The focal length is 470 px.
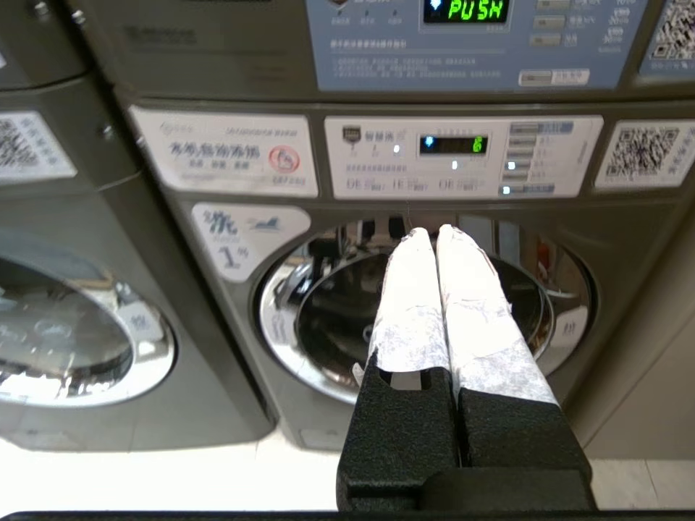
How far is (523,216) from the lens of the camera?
551 mm

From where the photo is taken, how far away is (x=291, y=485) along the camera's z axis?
46.10 inches

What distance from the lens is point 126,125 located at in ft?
1.92

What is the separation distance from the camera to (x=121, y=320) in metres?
0.81

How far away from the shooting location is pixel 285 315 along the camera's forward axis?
74.8cm

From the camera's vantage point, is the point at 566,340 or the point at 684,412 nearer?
the point at 566,340

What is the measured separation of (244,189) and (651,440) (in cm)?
107.6

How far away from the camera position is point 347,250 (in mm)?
624

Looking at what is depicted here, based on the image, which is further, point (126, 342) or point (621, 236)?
point (126, 342)

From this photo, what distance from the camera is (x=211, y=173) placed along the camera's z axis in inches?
21.57

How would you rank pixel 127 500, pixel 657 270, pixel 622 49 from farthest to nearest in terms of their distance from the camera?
pixel 127 500
pixel 657 270
pixel 622 49

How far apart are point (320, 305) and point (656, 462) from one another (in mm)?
1016

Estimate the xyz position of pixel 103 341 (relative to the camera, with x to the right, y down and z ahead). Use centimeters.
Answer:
(-42.6, 14.2, 87.5)

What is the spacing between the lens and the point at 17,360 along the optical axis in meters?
0.93

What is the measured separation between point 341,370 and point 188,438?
1.838 ft

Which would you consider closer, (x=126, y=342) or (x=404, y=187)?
(x=404, y=187)

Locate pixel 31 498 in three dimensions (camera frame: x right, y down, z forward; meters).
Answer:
(-0.762, 0.579, 1.219)

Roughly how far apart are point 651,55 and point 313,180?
0.35 metres

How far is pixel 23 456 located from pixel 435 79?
1.42 m

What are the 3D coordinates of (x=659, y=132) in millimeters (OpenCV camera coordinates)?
(323, -133, 455)

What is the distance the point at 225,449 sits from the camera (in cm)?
124.4

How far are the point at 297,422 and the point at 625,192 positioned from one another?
833mm

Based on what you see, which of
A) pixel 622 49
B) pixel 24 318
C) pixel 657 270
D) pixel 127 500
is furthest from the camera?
pixel 127 500
